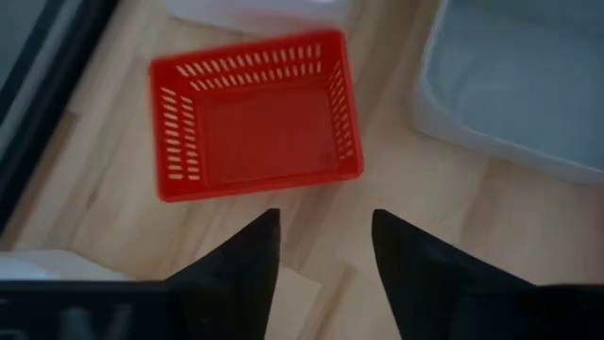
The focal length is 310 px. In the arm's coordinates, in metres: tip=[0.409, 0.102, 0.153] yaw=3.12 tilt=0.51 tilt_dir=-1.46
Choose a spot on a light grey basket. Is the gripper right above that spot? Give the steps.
Light grey basket: pixel (508, 99)
Going straight down, the gripper lands at: (330, 223)
Error right in the picture ≈ 0.160 m
Error up in the picture ≈ 0.107 m
Picture right, in the arm's axes = (cos(yaw), sin(yaw)) = (cos(3.12), sin(3.12)) = (-1.000, 0.022)
Picture up, in the arm's axes = (-sin(yaw), cos(yaw)) = (-0.022, -1.000)
Move = error right × picture right + error up × picture up = 0.160 × (-1.000, 0.022) + 0.107 × (-0.022, -1.000) = (-0.162, -0.103) m
Target = tip + move = (0.409, 0.102) + (-0.162, -0.103) = (0.247, -0.001) m
Length of the move = √((-0.162)² + (-0.103)²) = 0.192 m
Lined up (within 0.02 m)? 0.192 ≥ 0.02, so no
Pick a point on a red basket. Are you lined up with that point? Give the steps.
Red basket: pixel (255, 119)
Going straight down, the gripper lands at: (330, 223)
Error right in the picture ≈ -0.068 m
Error up in the picture ≈ 0.095 m
Picture right, in the arm's axes = (cos(yaw), sin(yaw)) = (cos(3.12), sin(3.12)) = (-1.000, 0.022)
Picture up, in the arm's axes = (-sin(yaw), cos(yaw)) = (-0.022, -1.000)
Move = error right × picture right + error up × picture up = -0.068 × (-1.000, 0.022) + 0.095 × (-0.022, -1.000) = (0.066, -0.096) m
Target = tip + move = (0.409, 0.102) + (0.066, -0.096) = (0.475, 0.006) m
Length of the move = √(0.066² + (-0.096)²) = 0.116 m
Lined up (within 0.02 m)? 0.116 ≥ 0.02, so no
